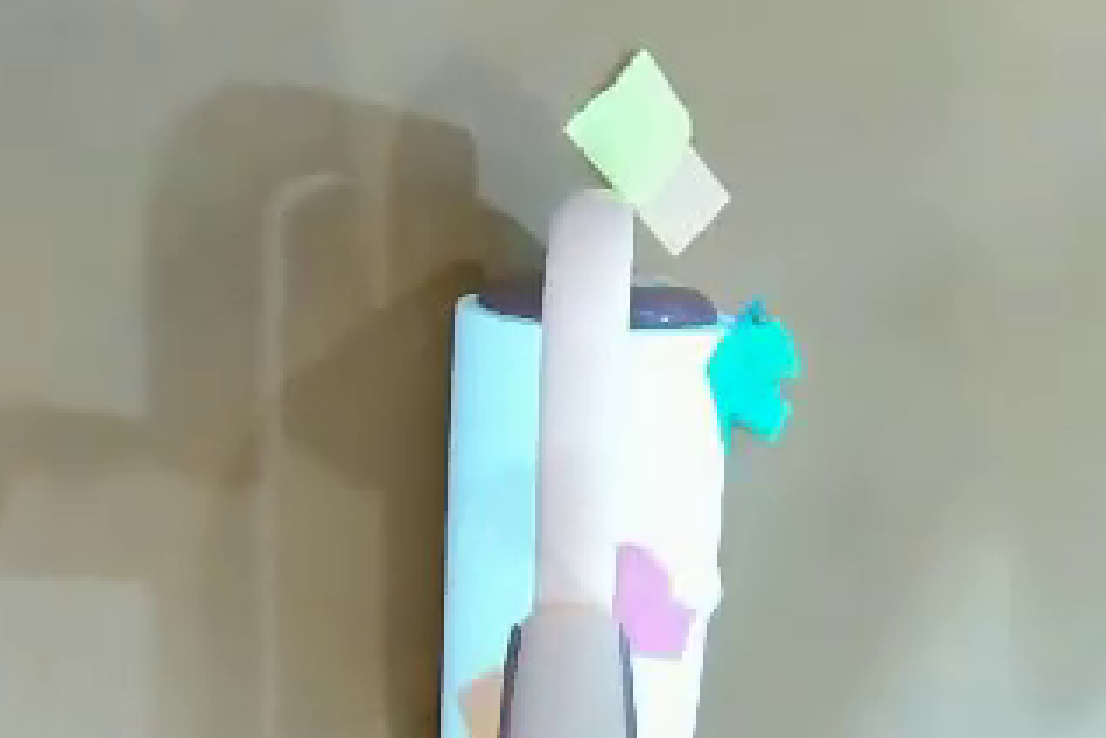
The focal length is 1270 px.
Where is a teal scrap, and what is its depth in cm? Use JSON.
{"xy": [754, 362], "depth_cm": 27.3}
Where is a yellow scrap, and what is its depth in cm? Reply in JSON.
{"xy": [649, 152], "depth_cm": 23.9}
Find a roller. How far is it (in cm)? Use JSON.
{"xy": [589, 484], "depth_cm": 17.6}
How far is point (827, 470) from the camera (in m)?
0.31
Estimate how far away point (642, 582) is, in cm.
19.9
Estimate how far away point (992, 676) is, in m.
0.42
